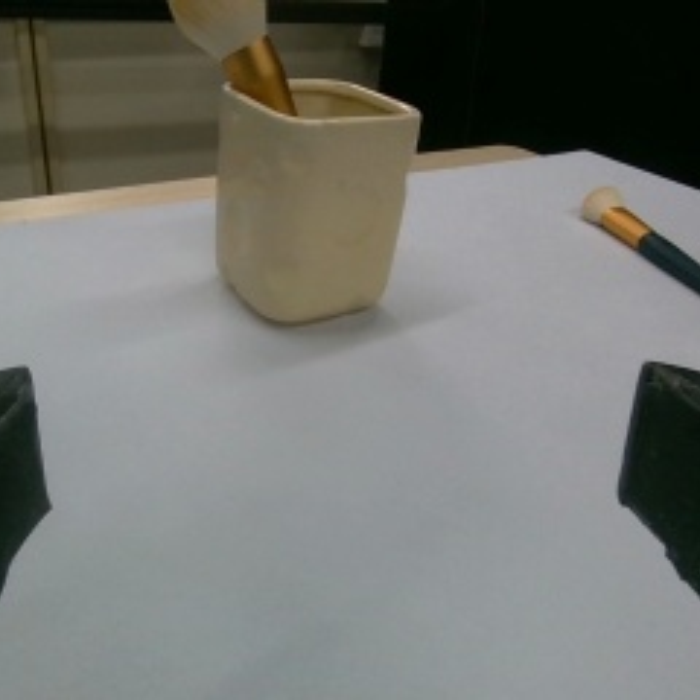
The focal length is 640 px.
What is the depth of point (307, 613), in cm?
19.7
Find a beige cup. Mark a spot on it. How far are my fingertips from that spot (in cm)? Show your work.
Where the fingertips would meet: pixel (323, 392), depth: about 11.4 cm
Beige cup: pixel (313, 167), depth: about 28.4 cm
Forward = object depth - fingertip depth = 28.4 - 11.4 = 17.0 cm
Right of the fingertips: about 1.0 cm
Down from the fingertips: about -8.9 cm
Total distance = sqrt(forward^2 + right^2 + down^2) = sqrt(17.0^2 + 1.0^2 + (-8.9)^2) = 19.2 cm
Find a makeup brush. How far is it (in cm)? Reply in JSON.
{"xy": [228, 36], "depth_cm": 29.4}
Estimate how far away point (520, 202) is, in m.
0.535
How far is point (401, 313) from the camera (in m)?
0.361
